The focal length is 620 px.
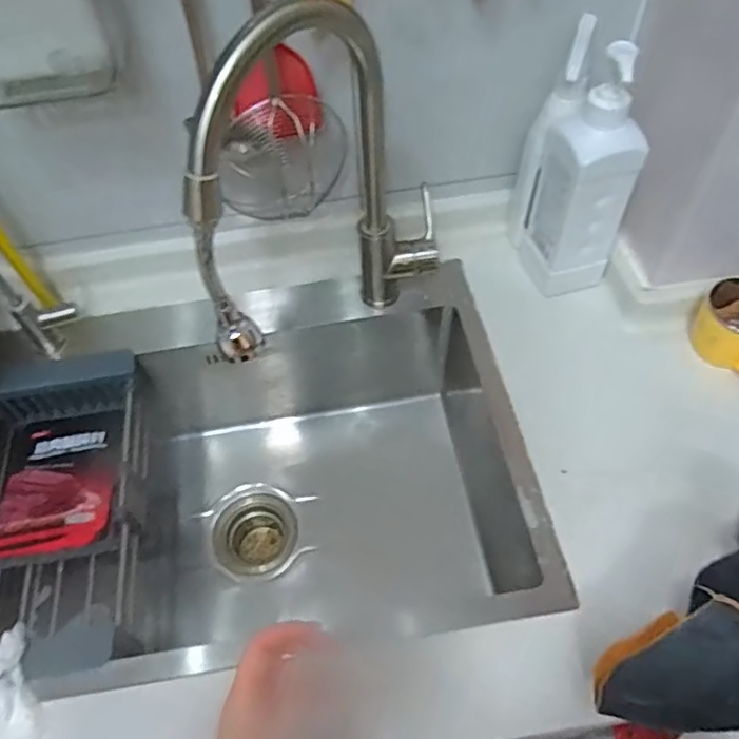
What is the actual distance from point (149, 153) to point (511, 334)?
523mm

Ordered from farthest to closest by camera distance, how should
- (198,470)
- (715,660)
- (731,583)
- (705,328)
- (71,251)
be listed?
(198,470)
(71,251)
(705,328)
(731,583)
(715,660)

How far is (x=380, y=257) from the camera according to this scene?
0.733 m

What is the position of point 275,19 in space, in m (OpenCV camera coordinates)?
(-0.067, -0.248, 0.440)

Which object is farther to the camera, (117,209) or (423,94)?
(117,209)

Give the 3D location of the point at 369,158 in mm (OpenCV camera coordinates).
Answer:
(0, -212, 628)

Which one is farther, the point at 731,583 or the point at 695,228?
the point at 695,228

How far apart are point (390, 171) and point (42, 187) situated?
17.21 inches

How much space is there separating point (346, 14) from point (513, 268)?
0.414m

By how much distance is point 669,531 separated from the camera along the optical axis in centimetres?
61.2

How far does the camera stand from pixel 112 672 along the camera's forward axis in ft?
1.798

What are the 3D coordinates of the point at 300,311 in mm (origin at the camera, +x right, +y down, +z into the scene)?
(-95, -80, 859)

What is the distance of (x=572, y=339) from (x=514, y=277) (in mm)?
116

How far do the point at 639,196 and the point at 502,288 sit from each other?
0.185m

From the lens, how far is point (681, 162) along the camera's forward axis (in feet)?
2.050

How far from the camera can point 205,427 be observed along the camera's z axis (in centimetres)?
89.4

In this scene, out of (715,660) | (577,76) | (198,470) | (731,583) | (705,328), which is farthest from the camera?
(198,470)

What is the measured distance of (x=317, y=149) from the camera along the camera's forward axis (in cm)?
68.5

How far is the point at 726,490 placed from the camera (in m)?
0.632

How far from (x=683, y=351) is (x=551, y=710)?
42.0cm

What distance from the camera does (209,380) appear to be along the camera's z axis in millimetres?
866

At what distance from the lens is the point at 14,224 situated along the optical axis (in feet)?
2.575

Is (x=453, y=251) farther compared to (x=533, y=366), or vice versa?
(x=453, y=251)
